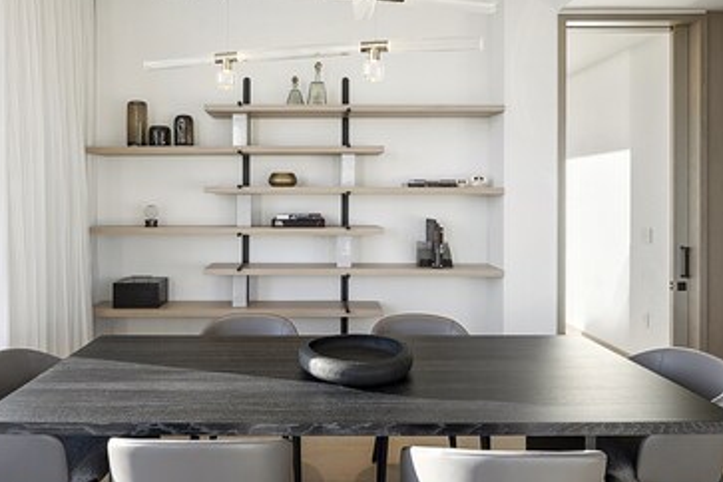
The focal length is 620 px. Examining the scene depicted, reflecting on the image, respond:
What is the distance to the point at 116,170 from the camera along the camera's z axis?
4.26 metres

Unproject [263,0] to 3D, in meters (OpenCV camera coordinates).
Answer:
(-0.68, -1.67, 4.19)

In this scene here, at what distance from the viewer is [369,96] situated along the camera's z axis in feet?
14.1

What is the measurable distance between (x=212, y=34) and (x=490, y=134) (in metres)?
2.06

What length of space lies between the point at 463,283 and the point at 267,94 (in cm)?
189

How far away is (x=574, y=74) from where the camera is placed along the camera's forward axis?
6.59m

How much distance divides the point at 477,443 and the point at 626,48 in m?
3.65

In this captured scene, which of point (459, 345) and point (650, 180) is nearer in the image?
point (459, 345)

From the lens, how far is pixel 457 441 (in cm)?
358

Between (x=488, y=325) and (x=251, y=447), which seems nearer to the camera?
(x=251, y=447)

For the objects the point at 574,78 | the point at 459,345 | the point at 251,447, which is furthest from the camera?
the point at 574,78

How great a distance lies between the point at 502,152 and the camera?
4.07 metres

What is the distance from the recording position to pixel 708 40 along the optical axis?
403 cm

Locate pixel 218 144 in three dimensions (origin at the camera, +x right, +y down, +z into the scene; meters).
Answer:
(-1.02, -0.69, 4.31)

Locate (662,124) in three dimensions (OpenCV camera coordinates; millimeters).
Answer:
(2180, -860, 4620)

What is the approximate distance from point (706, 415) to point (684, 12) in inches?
121

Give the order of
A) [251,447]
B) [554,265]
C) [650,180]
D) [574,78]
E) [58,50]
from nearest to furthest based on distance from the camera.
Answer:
1. [251,447]
2. [58,50]
3. [554,265]
4. [650,180]
5. [574,78]

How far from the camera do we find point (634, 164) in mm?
5182

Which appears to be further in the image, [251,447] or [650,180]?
[650,180]

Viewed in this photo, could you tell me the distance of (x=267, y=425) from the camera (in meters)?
1.75

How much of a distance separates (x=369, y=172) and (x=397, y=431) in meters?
2.75

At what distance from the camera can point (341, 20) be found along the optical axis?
4.25m

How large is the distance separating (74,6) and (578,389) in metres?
3.53
